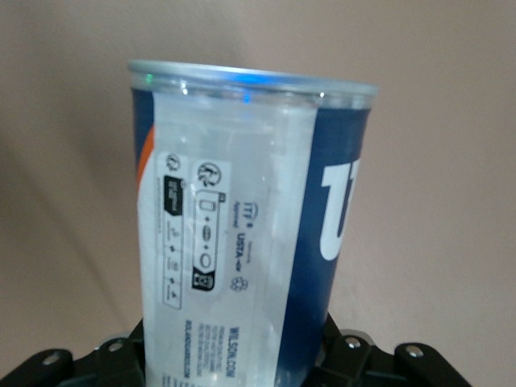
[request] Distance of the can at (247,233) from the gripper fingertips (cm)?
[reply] 9 centimetres
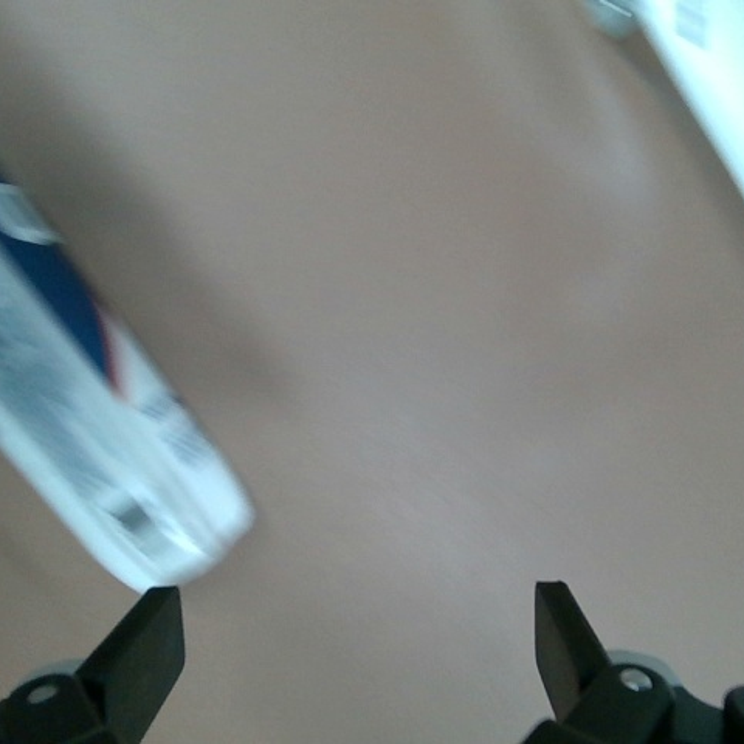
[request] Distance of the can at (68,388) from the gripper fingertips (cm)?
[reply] 18 centimetres
